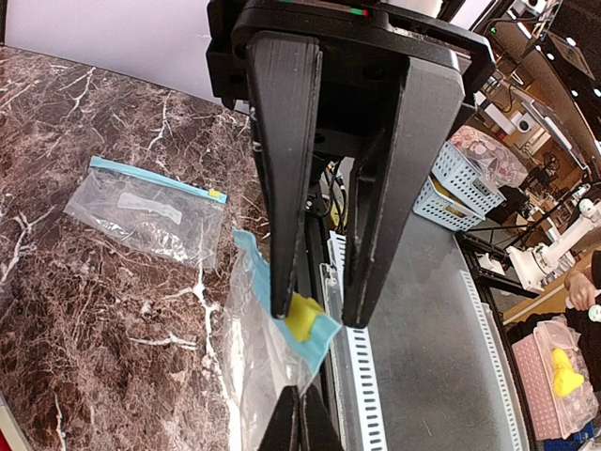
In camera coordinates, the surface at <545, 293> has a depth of 187 cm.
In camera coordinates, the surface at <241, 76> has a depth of 11 cm.
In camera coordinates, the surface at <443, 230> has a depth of 75 cm.
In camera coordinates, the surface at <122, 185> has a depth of 37 cm.
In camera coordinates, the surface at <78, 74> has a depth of 47 cm.
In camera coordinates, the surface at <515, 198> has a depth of 328 cm.
